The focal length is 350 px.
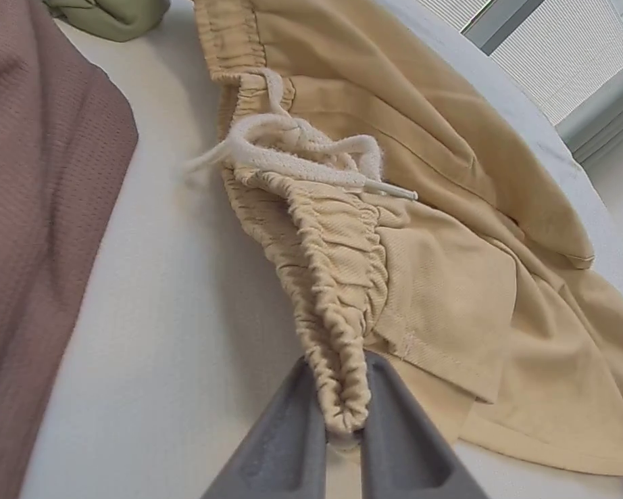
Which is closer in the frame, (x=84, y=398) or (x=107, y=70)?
(x=84, y=398)

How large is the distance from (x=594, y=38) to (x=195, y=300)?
5.999ft

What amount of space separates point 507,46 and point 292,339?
1544mm

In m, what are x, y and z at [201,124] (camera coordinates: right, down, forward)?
(-0.058, -0.064, 0.171)

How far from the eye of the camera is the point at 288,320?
15.0 cm

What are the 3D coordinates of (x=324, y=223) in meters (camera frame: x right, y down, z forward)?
(0.003, -0.007, 0.090)

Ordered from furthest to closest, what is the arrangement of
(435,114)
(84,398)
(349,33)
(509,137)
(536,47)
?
(536,47) > (509,137) > (435,114) > (349,33) > (84,398)

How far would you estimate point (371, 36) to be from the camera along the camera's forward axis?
15.2 cm

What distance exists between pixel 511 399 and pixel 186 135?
0.748ft

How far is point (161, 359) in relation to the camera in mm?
117

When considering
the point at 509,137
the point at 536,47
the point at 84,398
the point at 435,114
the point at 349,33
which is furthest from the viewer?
the point at 536,47

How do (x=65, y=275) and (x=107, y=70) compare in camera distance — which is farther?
(x=107, y=70)

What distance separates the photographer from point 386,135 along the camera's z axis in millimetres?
163

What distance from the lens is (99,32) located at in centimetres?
15.3

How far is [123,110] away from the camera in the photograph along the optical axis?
5.46 inches

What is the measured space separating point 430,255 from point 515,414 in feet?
0.465

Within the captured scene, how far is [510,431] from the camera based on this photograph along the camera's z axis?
174 millimetres

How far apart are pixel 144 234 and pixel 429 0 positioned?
4.616 feet

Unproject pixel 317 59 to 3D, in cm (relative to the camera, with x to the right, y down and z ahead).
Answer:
(0.2, -8.6, 14.5)

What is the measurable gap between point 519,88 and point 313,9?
4.575 ft

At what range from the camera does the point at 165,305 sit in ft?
0.410

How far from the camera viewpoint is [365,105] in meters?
0.157

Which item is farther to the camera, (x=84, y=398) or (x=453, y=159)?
(x=453, y=159)
